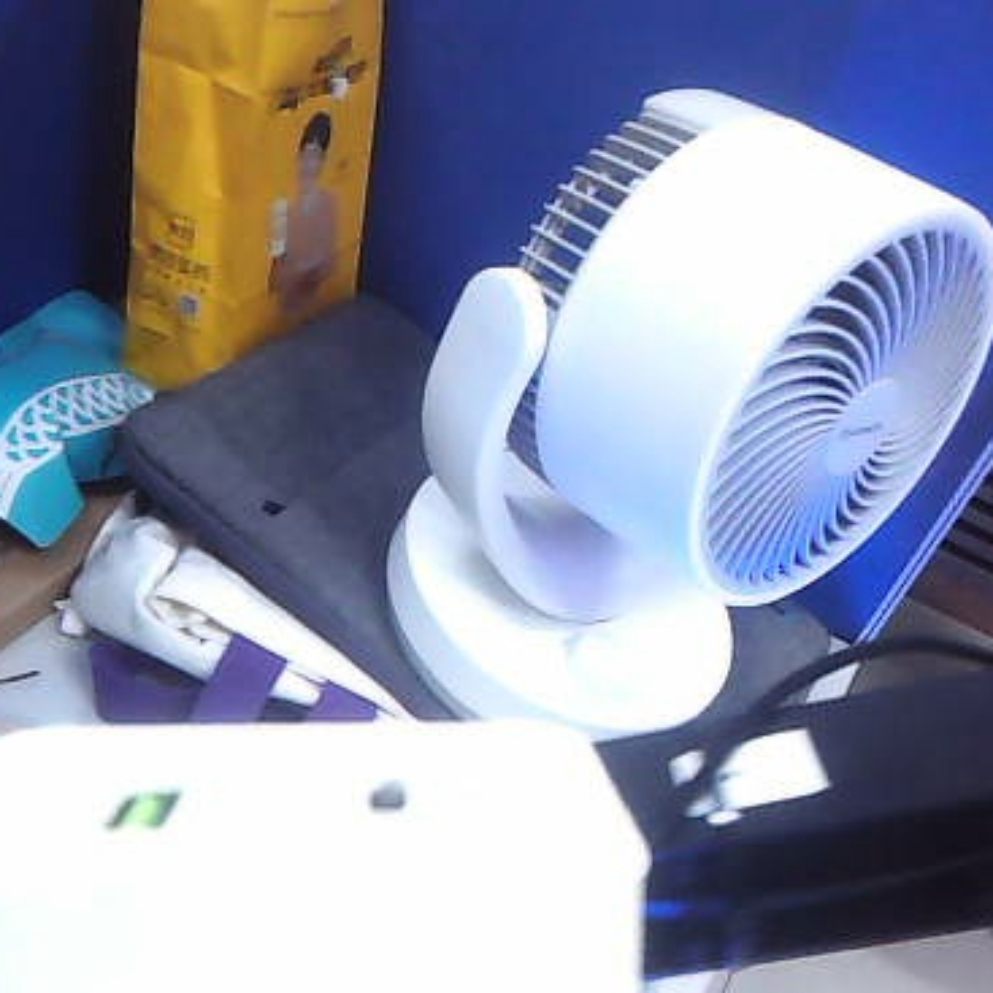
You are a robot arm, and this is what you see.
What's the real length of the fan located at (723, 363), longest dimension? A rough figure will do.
32 centimetres

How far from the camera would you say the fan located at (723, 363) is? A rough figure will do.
48 centimetres

